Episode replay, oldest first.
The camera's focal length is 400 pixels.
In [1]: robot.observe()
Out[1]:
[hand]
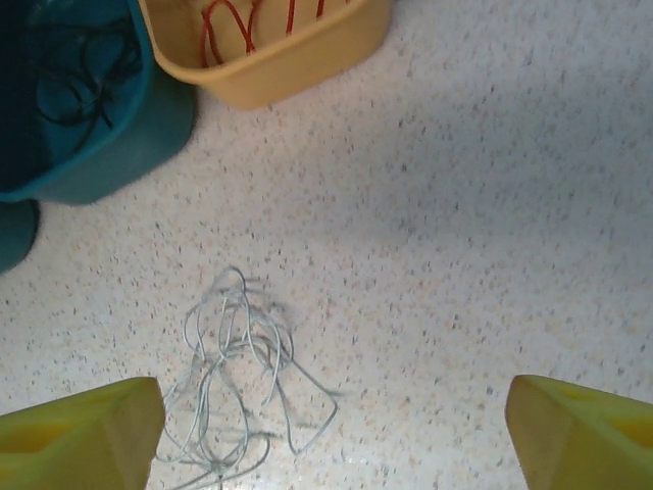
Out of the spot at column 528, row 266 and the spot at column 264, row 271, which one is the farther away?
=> The spot at column 264, row 271
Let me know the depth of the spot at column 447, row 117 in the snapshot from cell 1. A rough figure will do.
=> Approximately 0.26 metres
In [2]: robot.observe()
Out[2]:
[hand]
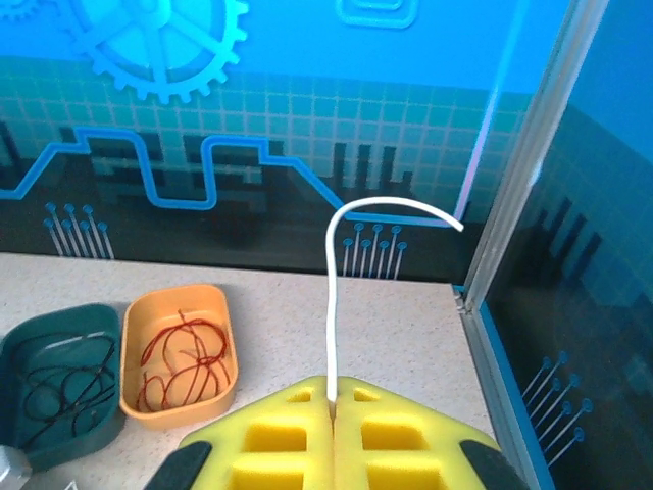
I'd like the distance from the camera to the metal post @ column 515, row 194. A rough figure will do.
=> Approximately 0.69 metres
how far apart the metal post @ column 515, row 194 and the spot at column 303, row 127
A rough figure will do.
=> Approximately 0.39 metres
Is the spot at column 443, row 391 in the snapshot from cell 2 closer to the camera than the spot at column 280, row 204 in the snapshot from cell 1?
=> No
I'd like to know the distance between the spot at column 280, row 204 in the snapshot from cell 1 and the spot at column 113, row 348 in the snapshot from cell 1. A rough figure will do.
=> Approximately 0.17 metres
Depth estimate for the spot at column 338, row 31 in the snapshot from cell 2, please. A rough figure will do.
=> Approximately 0.58 metres
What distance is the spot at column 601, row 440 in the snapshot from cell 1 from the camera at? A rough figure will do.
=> Approximately 0.06 metres
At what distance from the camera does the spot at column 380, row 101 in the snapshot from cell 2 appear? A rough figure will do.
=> Approximately 0.64 metres
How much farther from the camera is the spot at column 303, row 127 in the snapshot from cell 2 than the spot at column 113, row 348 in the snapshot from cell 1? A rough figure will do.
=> 0.37 metres
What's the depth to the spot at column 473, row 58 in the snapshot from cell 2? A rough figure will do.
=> Approximately 0.59 metres
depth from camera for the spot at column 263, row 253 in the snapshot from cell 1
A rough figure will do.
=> Approximately 0.28 metres
